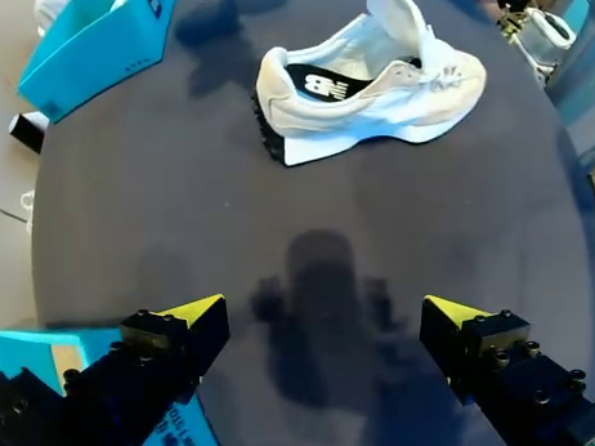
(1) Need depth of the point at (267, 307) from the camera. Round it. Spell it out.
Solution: twenty-seven centimetres
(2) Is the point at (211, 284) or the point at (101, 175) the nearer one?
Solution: the point at (211, 284)
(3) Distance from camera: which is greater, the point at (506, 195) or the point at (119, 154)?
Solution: the point at (119, 154)
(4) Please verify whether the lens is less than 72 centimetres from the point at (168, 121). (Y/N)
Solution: Y
